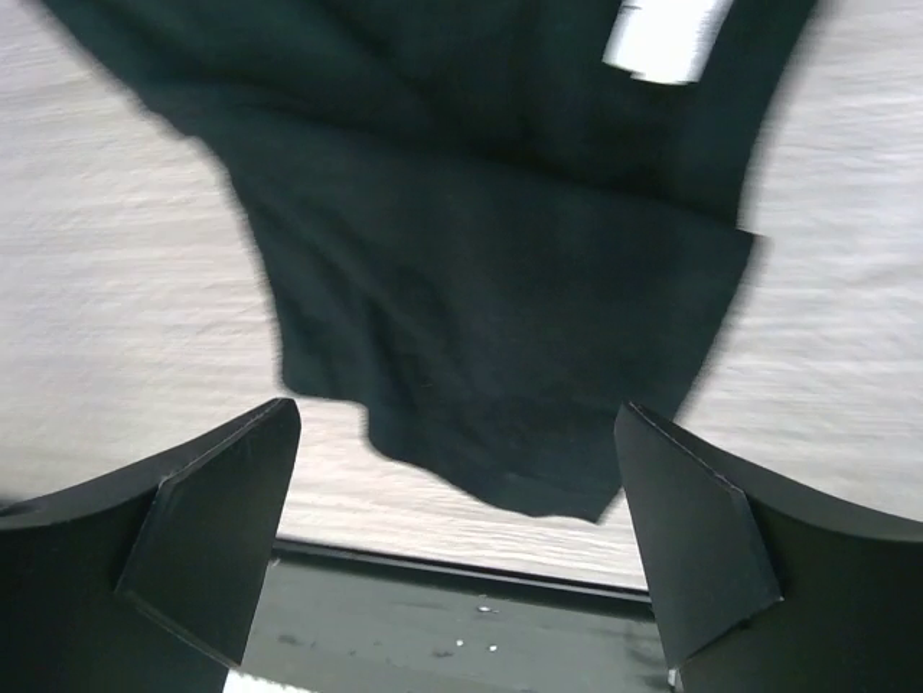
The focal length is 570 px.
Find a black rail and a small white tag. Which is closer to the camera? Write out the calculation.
Black rail: pixel (462, 635), depth ≈ 29.8 cm
Small white tag: pixel (661, 38), depth ≈ 17.0 cm
Comparison: 17.0 < 29.8
Closer: small white tag
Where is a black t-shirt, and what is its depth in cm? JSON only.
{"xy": [491, 275], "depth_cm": 21.3}
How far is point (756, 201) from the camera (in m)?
0.18
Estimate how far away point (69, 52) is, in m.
0.23
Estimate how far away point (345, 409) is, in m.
0.26
